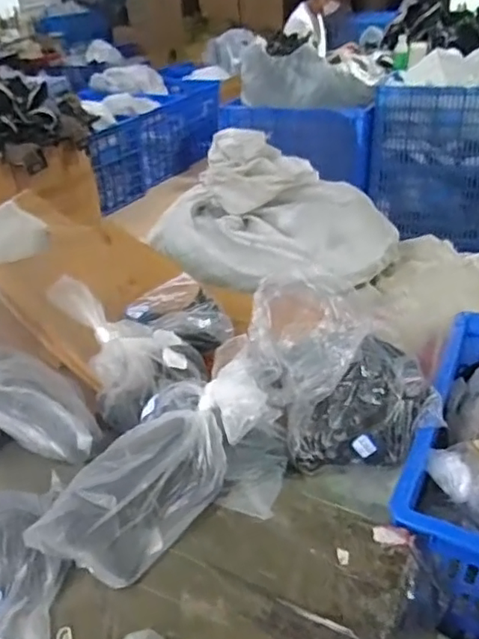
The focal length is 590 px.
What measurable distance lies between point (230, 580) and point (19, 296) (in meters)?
0.48

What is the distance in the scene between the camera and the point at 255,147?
1289mm

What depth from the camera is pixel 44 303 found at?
0.82 meters

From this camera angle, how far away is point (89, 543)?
21.31 inches

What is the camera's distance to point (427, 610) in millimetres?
591

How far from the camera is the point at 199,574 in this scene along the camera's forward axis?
0.59 metres

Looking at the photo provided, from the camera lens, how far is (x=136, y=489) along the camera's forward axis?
58.1cm

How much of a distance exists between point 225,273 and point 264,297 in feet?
1.58

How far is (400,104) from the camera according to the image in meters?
2.37

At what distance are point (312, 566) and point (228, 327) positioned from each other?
1.284 feet

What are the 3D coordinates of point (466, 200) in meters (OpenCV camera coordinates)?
(0.903, -0.466, 2.454)

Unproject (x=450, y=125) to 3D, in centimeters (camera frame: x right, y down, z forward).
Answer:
(79.1, -71.9, 234.0)

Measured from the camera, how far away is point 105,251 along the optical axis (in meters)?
1.05

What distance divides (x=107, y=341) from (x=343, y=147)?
1.89 m

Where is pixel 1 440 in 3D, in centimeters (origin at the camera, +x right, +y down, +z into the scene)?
(-31.7, 16.1, 75.9)

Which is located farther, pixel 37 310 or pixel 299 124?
pixel 299 124

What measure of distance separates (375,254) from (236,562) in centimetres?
79.6

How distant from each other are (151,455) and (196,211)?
85.7cm

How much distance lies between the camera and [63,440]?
686mm

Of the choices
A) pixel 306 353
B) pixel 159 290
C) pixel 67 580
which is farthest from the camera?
pixel 159 290

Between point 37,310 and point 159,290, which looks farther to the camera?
point 159,290

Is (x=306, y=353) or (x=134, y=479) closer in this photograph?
(x=134, y=479)

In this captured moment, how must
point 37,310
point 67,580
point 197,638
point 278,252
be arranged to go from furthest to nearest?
point 278,252 → point 37,310 → point 67,580 → point 197,638
